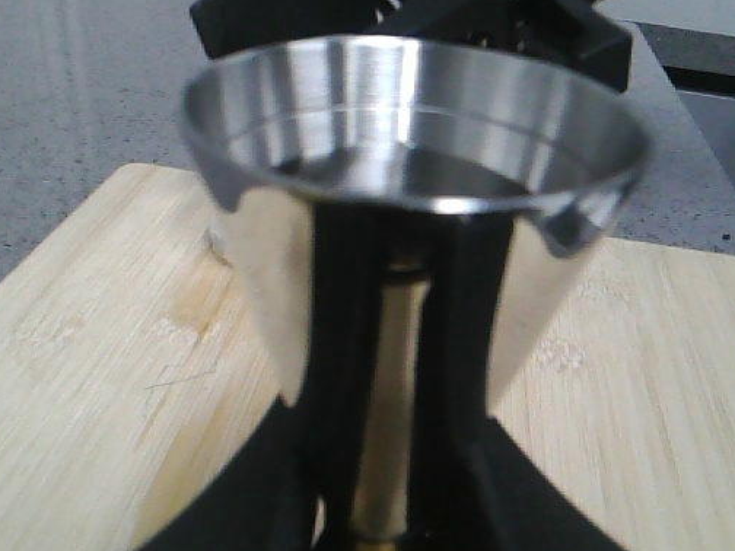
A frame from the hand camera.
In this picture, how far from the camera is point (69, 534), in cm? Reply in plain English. In this image, the depth of point (69, 534) is roughly 17.4 cm.
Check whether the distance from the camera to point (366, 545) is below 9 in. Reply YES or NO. YES.
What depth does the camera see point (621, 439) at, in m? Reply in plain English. Point (621, 439) appears at a camera distance of 0.214 m.
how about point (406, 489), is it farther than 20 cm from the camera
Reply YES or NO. NO.
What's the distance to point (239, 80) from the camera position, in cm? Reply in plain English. Along the camera's viewing axis, point (239, 80) is 7.8 cm out.
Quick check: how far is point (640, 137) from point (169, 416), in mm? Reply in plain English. distance from point (640, 137) to point (169, 416) is roughly 168 mm
